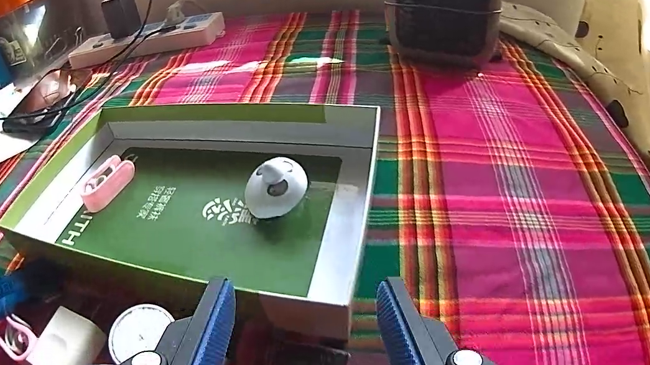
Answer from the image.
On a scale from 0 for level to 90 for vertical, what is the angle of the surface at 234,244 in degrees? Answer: 1 degree
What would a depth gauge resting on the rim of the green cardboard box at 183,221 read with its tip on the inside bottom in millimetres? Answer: 33mm
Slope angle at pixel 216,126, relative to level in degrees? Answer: 84 degrees
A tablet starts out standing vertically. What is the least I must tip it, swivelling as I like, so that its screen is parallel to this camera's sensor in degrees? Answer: 42 degrees
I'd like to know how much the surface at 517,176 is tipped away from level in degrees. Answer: 0 degrees
